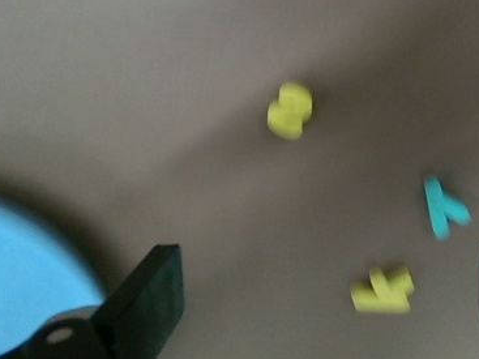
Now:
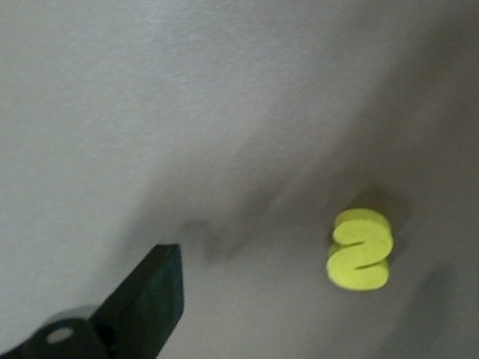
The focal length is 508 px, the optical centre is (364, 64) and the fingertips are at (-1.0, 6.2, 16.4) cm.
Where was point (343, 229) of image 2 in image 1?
[285, 93]
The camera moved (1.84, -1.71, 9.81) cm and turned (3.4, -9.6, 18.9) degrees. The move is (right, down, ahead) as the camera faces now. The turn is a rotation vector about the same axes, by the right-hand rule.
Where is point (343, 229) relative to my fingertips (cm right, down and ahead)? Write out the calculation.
In image 1: (285, 93)
Lens distortion: small
Without the rotation = (285, 93) rotated by (-3.4, 9.6, -18.9) degrees = (388, 133)
Shift in y = 133 − 229 = -96 px
Pixels from centre = 133 − 64 = 69 px
Depth = (focal length × move down − pixels from centre × move ahead) / shift = (508 × (-1.71) − 69 × 9.81) / (-96) = (-868.68 − 676.89) / (-96) = -1545.57 / (-96) = 16.1 cm
Right of the camera = (x − centre x) × depth / focal length = (343 − 364) × 16.1 / 508 = -0.7 cm
Down from the camera = (y − centre y) × depth / focal length = (229 − 64) × 16.1 / 508 = 5.2 cm
From the fingertips = (right, down, depth) − fingertips = (-0.7, 5.2, 16.1) − (-1.0, 6.2, 16.4) = (0.3, -1.0, -0.3) cm
Would the fingertips close on that exact spot? yes
